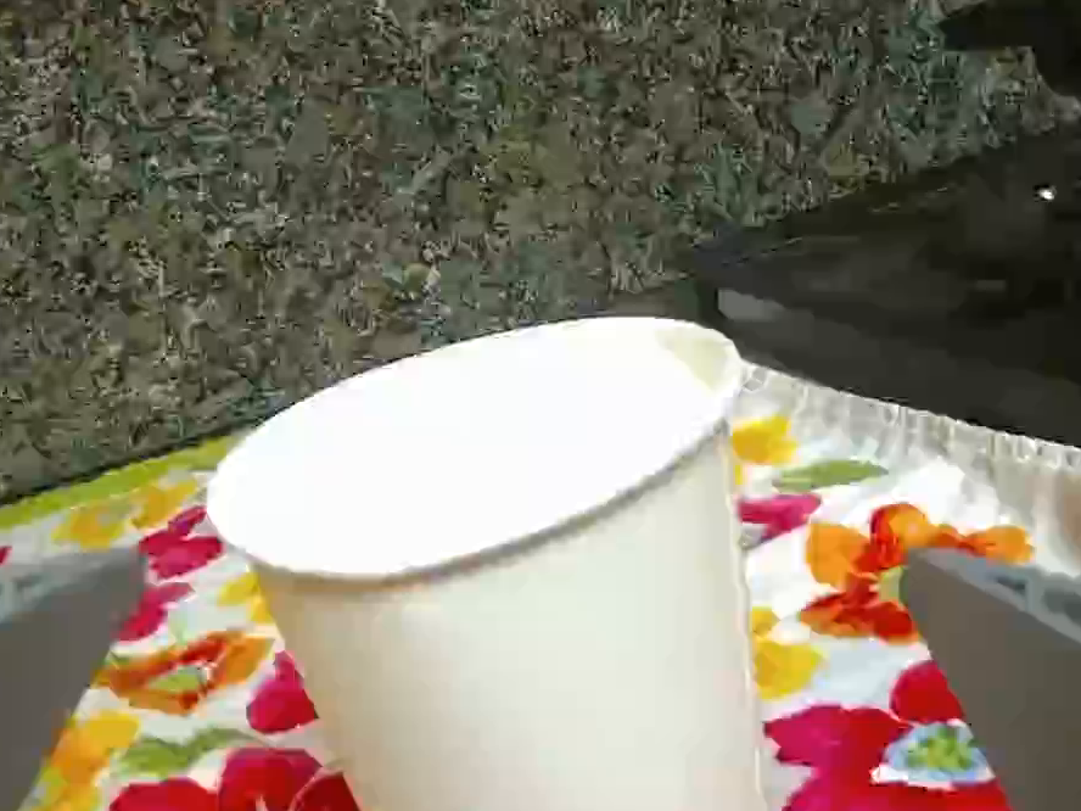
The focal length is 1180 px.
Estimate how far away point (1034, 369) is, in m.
0.386
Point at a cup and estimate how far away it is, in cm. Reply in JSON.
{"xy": [533, 758], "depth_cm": 15.2}
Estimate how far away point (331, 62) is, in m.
0.648
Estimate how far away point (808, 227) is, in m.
0.650
